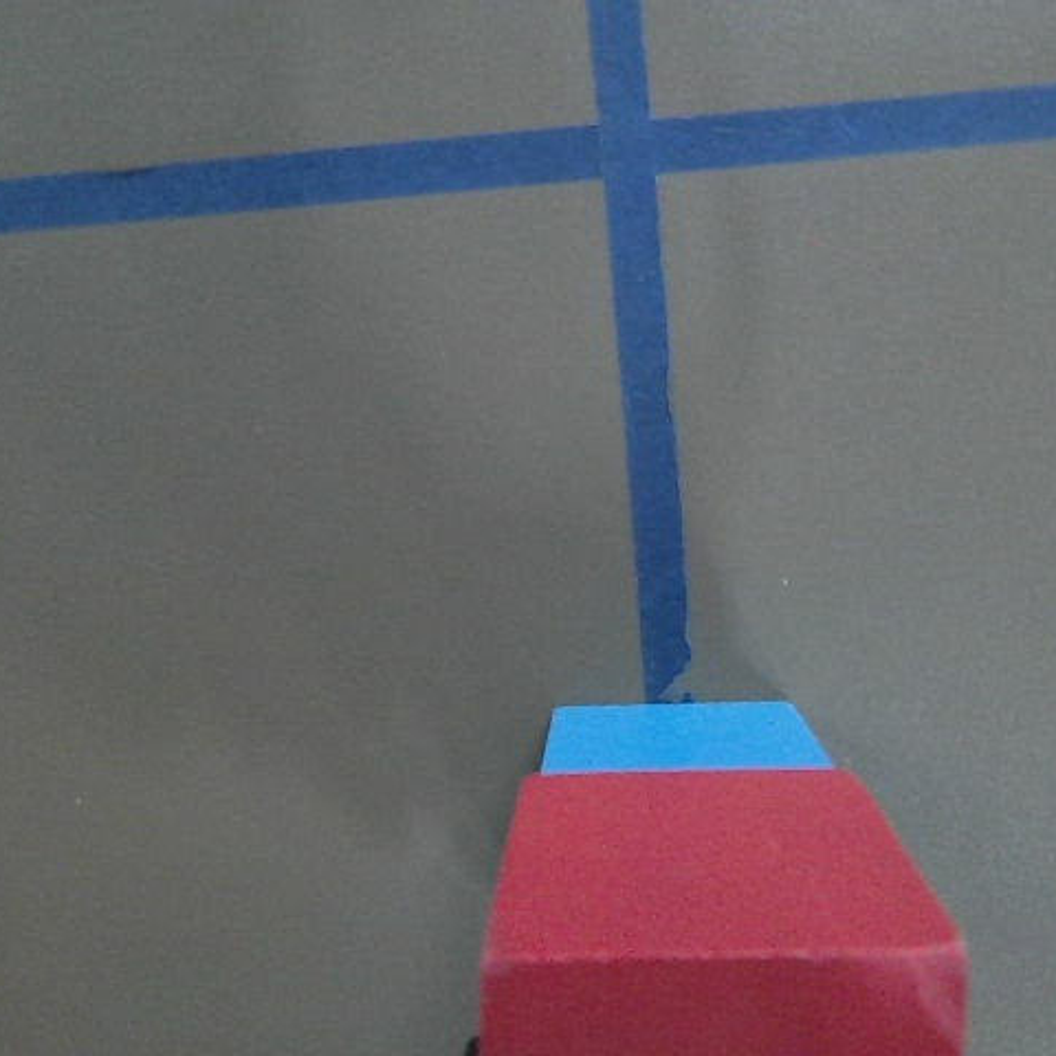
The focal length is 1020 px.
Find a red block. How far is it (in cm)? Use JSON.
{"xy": [720, 911], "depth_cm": 11.2}
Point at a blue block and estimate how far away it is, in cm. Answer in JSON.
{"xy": [592, 738], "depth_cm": 18.3}
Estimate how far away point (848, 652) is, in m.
0.203
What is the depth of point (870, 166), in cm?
19.3
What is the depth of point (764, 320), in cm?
19.6
